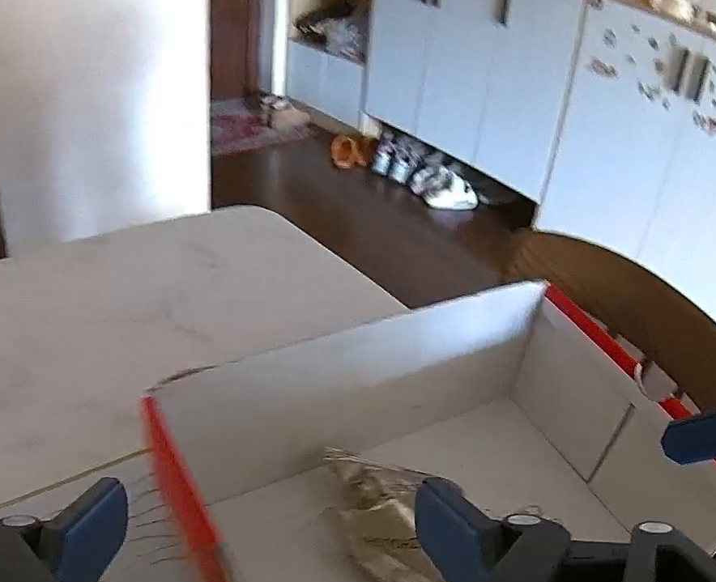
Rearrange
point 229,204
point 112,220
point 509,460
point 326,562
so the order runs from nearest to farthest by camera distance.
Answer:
1. point 326,562
2. point 509,460
3. point 112,220
4. point 229,204

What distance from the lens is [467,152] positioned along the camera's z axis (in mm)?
2342

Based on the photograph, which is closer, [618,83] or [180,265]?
[180,265]

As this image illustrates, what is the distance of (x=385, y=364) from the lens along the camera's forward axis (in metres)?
0.37

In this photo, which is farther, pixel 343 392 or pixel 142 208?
pixel 142 208

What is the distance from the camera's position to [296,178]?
2536 millimetres

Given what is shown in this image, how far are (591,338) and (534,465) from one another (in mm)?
103

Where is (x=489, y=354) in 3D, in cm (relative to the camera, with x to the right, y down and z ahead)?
(9.4, 4.3, 42.2)

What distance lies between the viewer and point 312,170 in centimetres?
261.2

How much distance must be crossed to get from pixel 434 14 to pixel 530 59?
47.7cm

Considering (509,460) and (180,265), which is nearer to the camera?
(509,460)

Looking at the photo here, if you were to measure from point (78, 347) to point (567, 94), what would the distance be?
1.87 m

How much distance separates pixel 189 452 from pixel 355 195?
2.20 m

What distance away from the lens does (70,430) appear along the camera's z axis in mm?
382

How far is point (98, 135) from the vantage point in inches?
47.51

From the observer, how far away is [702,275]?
1.71 metres

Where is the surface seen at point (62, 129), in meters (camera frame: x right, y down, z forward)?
(-0.610, -0.356, 1.143)

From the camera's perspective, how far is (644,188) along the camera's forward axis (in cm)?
179.4

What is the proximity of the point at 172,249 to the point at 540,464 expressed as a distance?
395 millimetres

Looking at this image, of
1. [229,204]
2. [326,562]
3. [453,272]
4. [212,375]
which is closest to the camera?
[212,375]

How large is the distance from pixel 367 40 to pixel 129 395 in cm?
246.2

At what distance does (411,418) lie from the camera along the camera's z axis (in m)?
0.41

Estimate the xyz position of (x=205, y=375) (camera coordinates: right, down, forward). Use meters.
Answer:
(-0.076, 0.042, 0.294)
